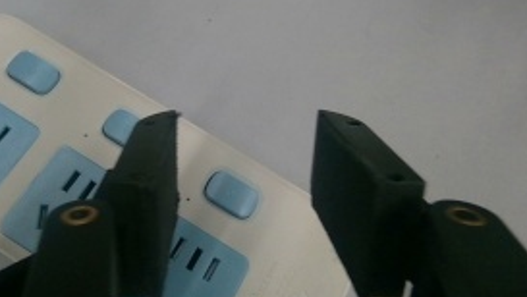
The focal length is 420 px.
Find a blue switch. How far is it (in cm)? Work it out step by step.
Location: (230, 193)
Edges: (209, 178), (254, 208)
Size in pixels = √((254 - 209)² + (208 - 178)²) = 54 px
Actual size ≈ 1.9 cm
Depth = focal length × actual size / size in pixels = 420 × 1.9 / 54 = 14.8 cm
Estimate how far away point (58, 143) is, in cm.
14.6
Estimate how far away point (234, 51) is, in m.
0.20
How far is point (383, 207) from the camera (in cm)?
7.2
